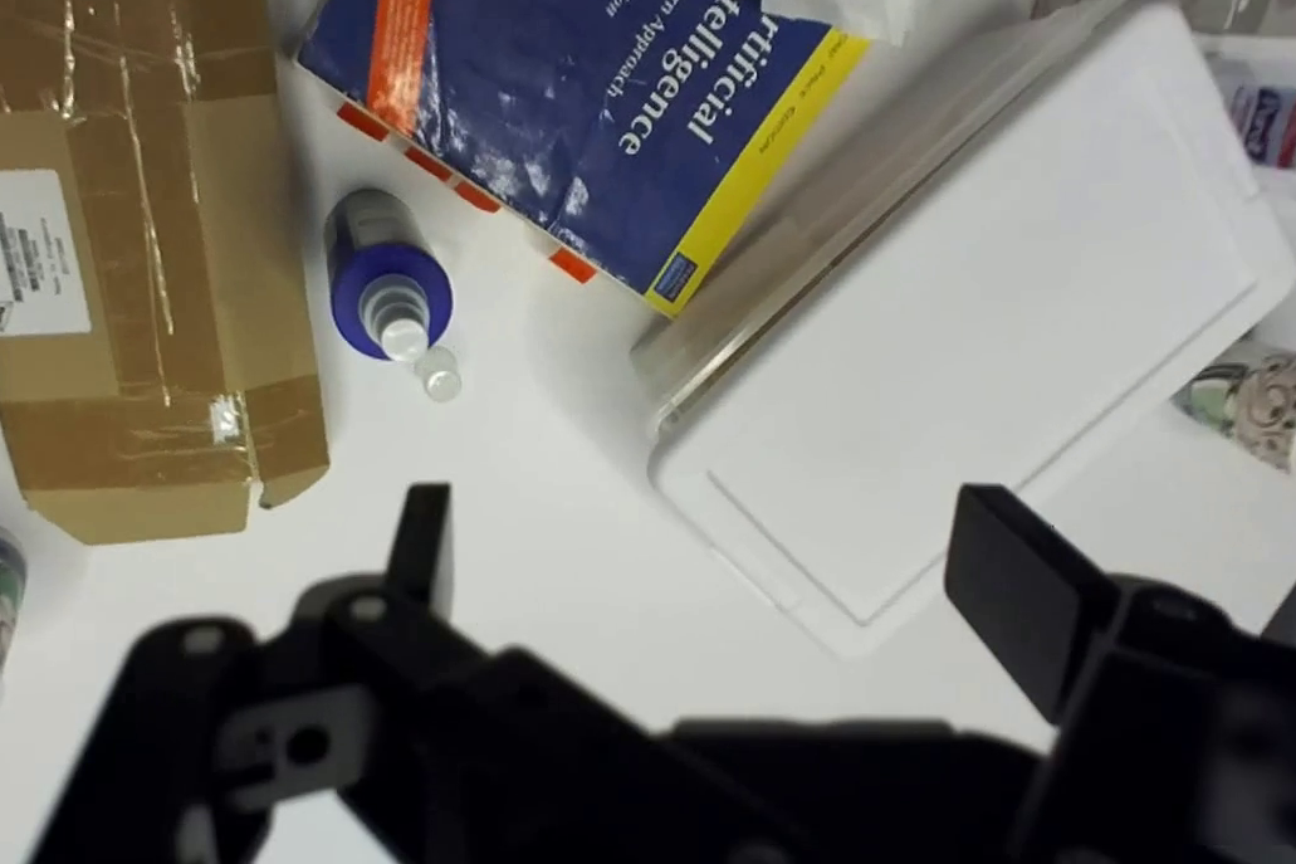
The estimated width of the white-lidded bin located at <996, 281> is 21.9 cm.
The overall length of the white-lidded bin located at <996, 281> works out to 32.9 cm.
